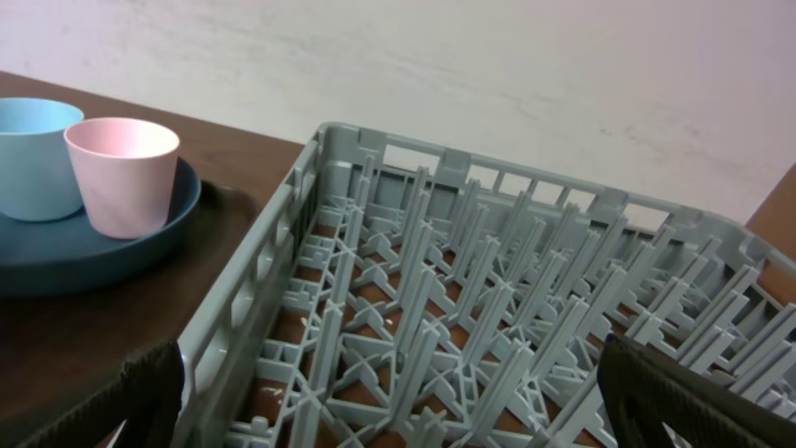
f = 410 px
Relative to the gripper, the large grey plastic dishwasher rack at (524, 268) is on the right.
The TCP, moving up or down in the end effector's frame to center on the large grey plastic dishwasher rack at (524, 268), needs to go 13 centimetres down.
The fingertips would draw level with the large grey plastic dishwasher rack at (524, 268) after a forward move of 27 centimetres.
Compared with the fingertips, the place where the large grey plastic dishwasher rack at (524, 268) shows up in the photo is higher.
